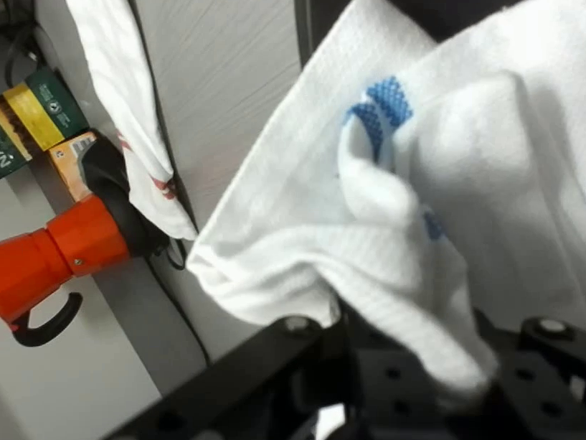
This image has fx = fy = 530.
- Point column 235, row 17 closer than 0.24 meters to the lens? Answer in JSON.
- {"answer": false}
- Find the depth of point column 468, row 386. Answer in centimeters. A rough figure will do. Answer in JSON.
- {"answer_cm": 10}
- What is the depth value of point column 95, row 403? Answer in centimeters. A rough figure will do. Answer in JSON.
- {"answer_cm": 101}
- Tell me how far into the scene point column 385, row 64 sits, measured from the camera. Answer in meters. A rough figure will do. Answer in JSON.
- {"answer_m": 0.16}
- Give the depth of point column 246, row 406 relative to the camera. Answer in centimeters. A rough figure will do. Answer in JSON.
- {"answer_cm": 9}
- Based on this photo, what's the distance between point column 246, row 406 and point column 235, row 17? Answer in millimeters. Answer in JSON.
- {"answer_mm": 269}
